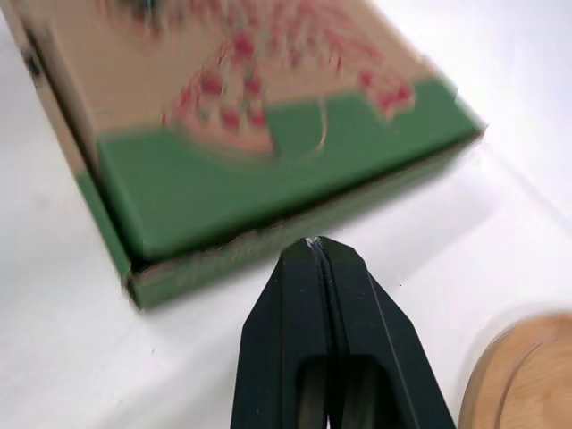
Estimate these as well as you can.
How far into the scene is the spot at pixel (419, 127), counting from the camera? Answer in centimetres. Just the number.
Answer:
19.5
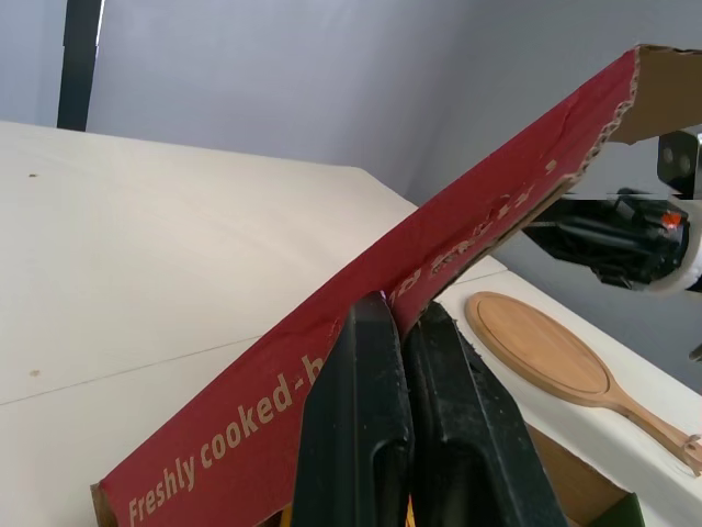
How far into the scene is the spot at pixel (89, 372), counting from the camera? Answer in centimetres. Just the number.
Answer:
25.3
